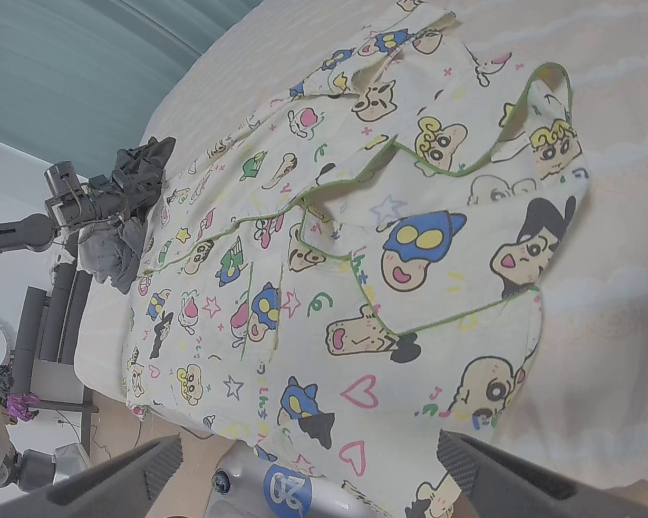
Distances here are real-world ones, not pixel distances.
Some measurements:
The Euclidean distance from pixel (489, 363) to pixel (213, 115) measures 0.644 m.
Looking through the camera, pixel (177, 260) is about 0.359 m away.
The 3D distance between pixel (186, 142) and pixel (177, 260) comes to 0.389 m.
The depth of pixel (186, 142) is 0.596 m.
